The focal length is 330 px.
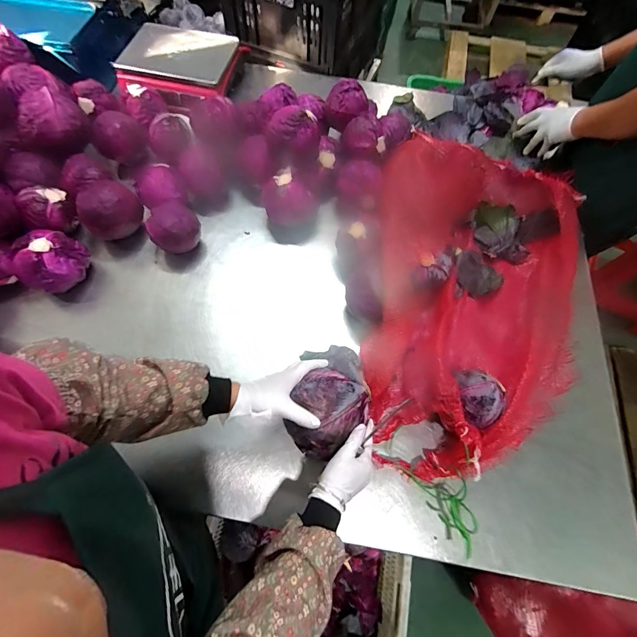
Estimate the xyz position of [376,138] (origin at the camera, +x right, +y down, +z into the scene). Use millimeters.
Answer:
(136, -420, 776)

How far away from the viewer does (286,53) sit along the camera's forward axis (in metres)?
1.115

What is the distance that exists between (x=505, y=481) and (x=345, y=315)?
456 mm

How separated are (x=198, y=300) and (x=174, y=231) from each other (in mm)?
153

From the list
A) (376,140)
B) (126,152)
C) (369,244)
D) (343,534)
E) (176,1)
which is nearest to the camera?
(343,534)

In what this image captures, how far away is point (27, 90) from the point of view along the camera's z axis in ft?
2.439

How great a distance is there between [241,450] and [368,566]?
79.8 centimetres

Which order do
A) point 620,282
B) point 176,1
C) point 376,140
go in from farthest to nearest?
point 176,1, point 620,282, point 376,140

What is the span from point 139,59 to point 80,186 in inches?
18.07

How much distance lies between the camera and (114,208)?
2.374ft

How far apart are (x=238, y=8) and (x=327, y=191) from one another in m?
0.724

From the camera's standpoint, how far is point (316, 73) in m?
1.136

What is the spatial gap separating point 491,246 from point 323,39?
84.7 cm

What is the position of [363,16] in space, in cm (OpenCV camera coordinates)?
(15.7, -104.3, 114.9)

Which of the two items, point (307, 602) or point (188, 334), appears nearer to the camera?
point (307, 602)

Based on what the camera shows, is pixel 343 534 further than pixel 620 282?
No

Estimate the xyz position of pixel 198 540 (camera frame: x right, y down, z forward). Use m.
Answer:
(-0.243, 0.450, 0.672)

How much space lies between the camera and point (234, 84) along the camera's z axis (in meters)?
1.060

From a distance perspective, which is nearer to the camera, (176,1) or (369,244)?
(369,244)

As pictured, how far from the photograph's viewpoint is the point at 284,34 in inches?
43.37

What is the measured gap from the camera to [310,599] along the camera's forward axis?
399 mm

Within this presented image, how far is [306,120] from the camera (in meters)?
0.706

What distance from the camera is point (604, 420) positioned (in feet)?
2.136
